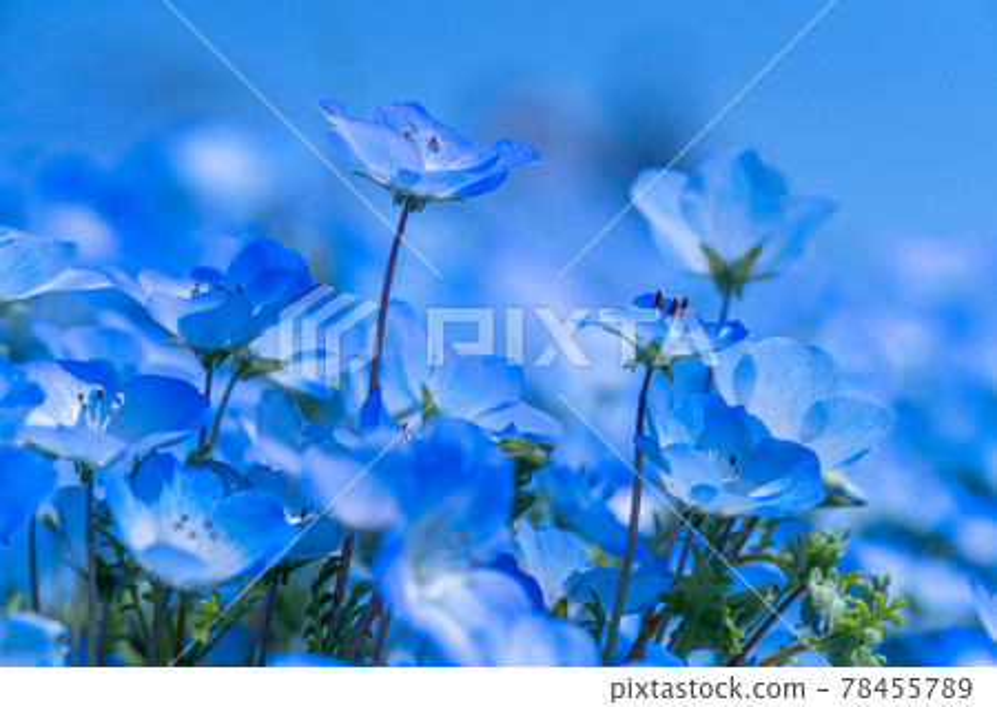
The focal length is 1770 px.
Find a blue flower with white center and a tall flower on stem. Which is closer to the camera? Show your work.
Blue flower with white center: at (450, 544), depth: about 21.1 cm
Tall flower on stem: at (413, 185), depth: about 26.5 cm
Compare the depths: 21.1 < 26.5
Closer: blue flower with white center
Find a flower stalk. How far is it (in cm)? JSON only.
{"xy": [630, 530], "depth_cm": 24.1}
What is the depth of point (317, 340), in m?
0.266
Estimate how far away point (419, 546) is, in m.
0.211
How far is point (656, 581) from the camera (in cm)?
24.5
